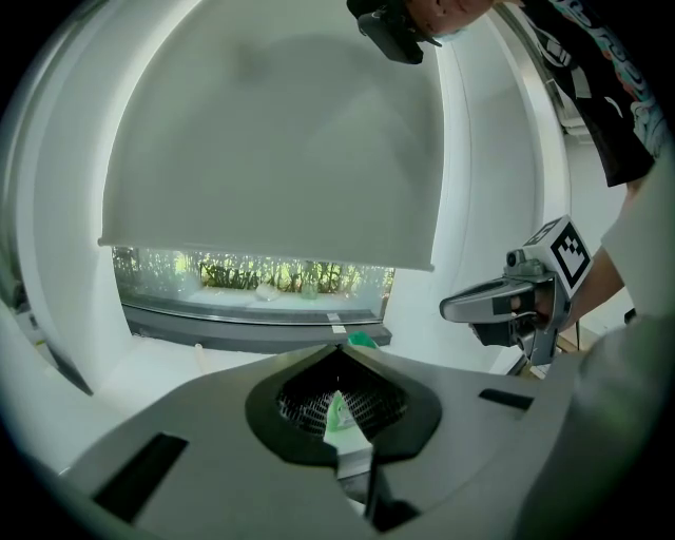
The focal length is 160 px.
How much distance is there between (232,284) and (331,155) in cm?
71.7

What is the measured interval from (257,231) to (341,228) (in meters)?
0.14

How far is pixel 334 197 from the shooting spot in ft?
0.84

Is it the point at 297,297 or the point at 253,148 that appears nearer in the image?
the point at 253,148

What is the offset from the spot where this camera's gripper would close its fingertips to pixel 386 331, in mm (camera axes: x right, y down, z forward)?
(169, 170, 425)

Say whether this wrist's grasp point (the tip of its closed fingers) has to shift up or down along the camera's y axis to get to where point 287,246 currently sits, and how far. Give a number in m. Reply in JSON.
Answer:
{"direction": "up", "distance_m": 0.092}

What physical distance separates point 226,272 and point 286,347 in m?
0.50

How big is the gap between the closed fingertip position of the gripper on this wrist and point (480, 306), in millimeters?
140

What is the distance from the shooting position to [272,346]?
1.340 feet

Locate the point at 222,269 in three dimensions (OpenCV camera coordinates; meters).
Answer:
(-0.542, 0.000, 0.658)

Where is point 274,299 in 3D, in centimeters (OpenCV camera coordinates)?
(-28.7, 13.6, 69.9)

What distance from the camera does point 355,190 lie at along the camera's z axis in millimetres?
263

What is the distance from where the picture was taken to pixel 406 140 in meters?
0.26

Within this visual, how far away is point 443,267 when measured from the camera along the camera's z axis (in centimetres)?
35.7

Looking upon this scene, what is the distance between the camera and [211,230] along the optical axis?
0.712ft

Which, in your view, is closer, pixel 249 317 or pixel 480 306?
pixel 480 306

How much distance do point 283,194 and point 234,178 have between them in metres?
0.09

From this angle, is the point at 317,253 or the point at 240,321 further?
the point at 240,321

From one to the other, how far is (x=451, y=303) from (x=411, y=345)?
34.9 centimetres

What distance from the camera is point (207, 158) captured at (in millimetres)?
187

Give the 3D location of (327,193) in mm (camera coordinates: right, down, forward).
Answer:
(-16, -128, 252)

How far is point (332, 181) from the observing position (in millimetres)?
250

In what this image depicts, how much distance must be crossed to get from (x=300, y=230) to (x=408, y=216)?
0.710 ft

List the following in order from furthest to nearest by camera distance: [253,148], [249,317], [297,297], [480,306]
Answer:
[297,297] > [249,317] > [253,148] > [480,306]

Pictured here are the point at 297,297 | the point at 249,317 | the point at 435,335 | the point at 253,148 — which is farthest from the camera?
the point at 297,297

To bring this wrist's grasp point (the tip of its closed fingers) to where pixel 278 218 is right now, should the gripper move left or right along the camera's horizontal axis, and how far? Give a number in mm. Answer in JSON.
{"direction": "left", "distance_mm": 102}

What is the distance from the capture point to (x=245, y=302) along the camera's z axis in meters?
0.62
